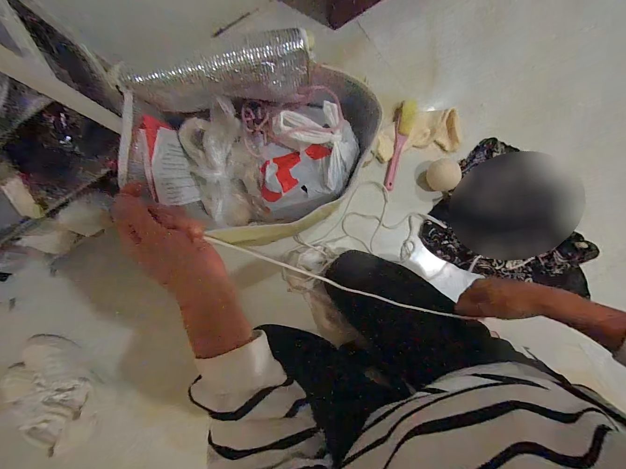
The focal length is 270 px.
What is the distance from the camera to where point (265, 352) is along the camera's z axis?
1.046 ft

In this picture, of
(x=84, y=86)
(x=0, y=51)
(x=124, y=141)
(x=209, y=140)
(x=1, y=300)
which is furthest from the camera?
(x=1, y=300)

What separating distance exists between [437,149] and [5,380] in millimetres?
1242

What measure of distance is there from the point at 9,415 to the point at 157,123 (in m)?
0.931

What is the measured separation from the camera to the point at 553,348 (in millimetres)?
552

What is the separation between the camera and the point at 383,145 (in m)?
0.686

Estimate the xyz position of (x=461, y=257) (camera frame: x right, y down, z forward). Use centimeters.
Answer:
(36.9, 5.7, 66.8)

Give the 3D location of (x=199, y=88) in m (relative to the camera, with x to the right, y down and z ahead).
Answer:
(-0.229, -0.295, 0.539)

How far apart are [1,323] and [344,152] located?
88.4 cm

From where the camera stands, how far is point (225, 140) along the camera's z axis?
0.553 metres

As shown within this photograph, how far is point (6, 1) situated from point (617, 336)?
2.768 feet

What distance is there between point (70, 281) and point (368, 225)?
86.0 cm

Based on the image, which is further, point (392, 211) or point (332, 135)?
point (392, 211)

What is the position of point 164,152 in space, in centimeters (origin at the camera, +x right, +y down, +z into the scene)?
(-28.3, -15.7, 51.0)

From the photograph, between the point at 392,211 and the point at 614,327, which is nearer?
the point at 614,327

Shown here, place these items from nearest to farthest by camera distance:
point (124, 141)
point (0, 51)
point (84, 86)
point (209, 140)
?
point (0, 51) < point (84, 86) < point (124, 141) < point (209, 140)

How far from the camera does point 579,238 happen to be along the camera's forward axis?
0.627 meters

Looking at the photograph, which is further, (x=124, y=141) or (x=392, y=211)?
(x=392, y=211)

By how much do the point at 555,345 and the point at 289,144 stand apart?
680 mm

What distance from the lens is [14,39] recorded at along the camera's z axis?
323mm

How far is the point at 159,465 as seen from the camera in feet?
3.142

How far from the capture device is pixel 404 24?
707mm

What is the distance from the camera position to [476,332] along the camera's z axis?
0.507 meters
